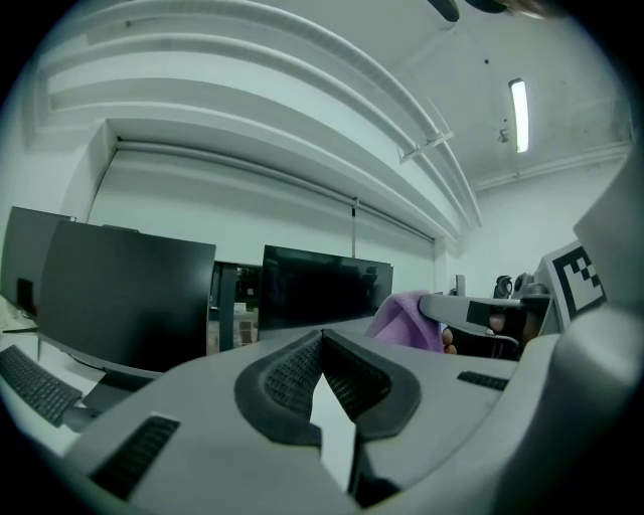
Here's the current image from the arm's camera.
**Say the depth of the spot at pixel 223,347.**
27.2 in

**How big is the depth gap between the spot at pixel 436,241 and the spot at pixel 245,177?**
53.9 in

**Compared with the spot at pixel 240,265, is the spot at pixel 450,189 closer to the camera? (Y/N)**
N

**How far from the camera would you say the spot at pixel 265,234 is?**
33.5 in

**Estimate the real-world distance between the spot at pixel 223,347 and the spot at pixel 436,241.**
116.2 in

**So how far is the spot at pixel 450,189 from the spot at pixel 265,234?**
74.9 in

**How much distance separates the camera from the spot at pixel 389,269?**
29.9 in

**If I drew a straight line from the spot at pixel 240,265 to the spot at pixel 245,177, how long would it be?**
21.0 in

